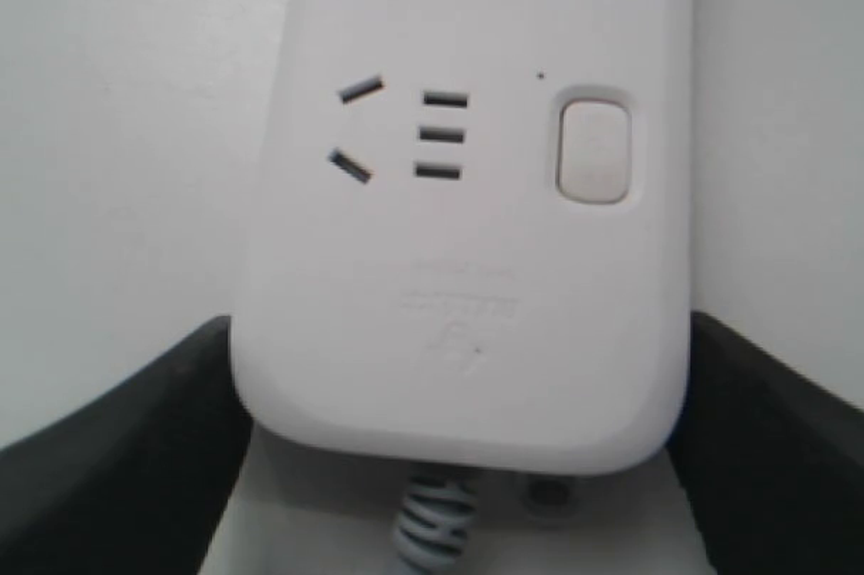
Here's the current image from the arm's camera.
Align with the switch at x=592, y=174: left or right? right
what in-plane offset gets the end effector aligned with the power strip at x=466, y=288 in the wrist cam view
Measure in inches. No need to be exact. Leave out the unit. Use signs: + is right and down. 0, -1
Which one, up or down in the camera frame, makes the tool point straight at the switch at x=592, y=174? up
